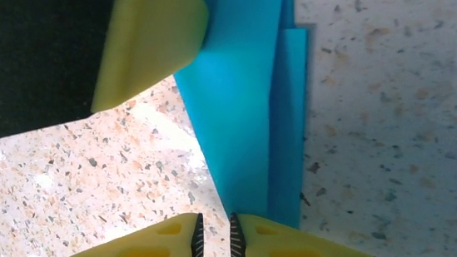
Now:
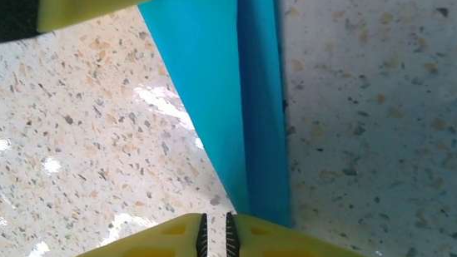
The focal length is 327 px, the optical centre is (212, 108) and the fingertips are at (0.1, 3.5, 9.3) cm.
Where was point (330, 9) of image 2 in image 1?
[366, 81]
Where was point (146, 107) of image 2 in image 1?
[174, 157]
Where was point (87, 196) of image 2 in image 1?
[107, 238]
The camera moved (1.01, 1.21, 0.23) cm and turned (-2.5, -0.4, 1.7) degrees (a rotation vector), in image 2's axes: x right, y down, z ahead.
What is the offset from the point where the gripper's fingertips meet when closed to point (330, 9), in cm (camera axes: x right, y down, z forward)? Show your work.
In image 1: (366, 81)
Lens distortion: small
Corrected for the turn = (366, 81) rotated by (2.5, 0.4, -1.7) degrees = (368, 62)
Shift in y = 62 - 9 = 53 px
Pixels from centre = 62 - 108 = -46 px
Depth = (focal length × move down - pixels from centre × move ahead) / shift = (327 × 1.21 - (-46) × 0.23) / 53 = (395.67 - (-10.58)) / 53 = 406.25 / 53 = 7.7 cm
Right of the camera = (x - centre x) × depth / focal length = (330 - 212) × 7.7 / 327 = 2.8 cm
Down from the camera = (y - centre y) × depth / focal length = (9 - 108) × 7.7 / 327 = -2.3 cm
Offset = (right, down, depth) - fingertips = (2.8, -2.3, 7.7) - (0.1, 3.5, 9.3) = (2.7, -5.8, -1.6) cm
Between the fingers? no
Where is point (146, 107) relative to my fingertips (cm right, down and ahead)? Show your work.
In image 1: (174, 157)
Lens distortion: small
Corrected for the turn = (174, 157) rotated by (2.5, 0.4, -1.7) degrees = (178, 144)
Shift in y = 144 - 107 = 37 px
Pixels from centre = 144 - 108 = 36 px
Depth = (focal length × move down - pixels from centre × move ahead) / shift = (327 × 1.21 - 36 × 0.23) / 37 = (395.67 - 8.28) / 37 = 387.39 / 37 = 10.5 cm
Right of the camera = (x - centre x) × depth / focal length = (146 - 212) × 10.5 / 327 = -2.1 cm
Down from the camera = (y - centre y) × depth / focal length = (107 - 108) × 10.5 / 327 = 0.0 cm
Offset = (right, down, depth) - fingertips = (-2.1, 0.0, 10.5) - (0.1, 3.5, 9.3) = (-2.2, -3.5, 1.2) cm
Between the fingers? no
